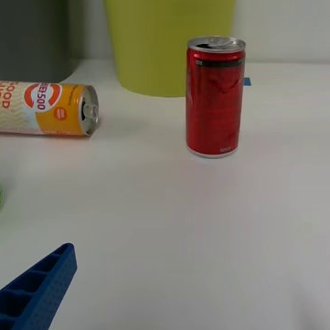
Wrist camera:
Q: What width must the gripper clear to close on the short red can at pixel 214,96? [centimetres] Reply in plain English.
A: The short red can at pixel 214,96 is roughly 5 centimetres across.
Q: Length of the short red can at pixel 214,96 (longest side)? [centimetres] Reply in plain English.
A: The length of the short red can at pixel 214,96 is about 11 centimetres.
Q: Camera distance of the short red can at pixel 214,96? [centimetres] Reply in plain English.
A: Relative to the camera, the short red can at pixel 214,96 sits at a depth of 31 centimetres.
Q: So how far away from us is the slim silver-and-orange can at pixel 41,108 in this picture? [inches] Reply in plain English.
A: The camera sees the slim silver-and-orange can at pixel 41,108 at a depth of 14 inches.
